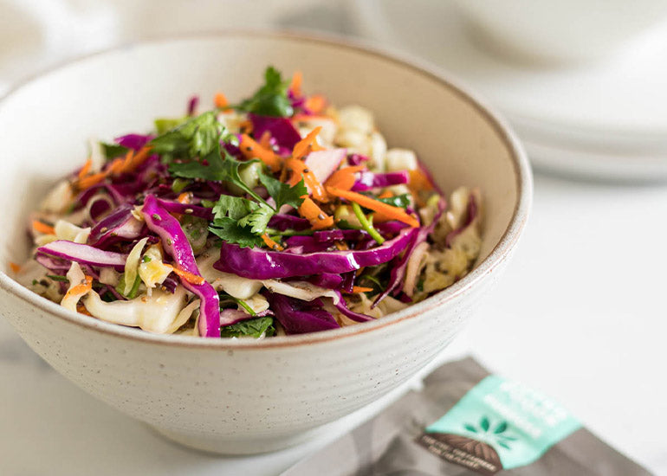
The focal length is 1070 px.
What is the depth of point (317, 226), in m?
0.398
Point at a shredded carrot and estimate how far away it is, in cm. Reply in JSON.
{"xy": [375, 205], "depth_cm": 40.5}
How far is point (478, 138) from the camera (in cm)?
45.4
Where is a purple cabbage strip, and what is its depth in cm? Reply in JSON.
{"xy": [305, 261], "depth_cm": 38.4}
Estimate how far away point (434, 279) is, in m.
0.410
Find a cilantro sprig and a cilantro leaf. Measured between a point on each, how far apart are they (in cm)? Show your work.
Cilantro sprig: at (269, 97), depth ≈ 45.1 cm
Cilantro leaf: at (191, 138), depth ≈ 41.4 cm
Difference across the image ≈ 3.5 cm
Depth difference = 45.1 − 41.4 = 3.7 cm
Straight-line distance = √(difference across the image² + depth difference²) = √(3.5² + 3.7²) = 5.1 cm
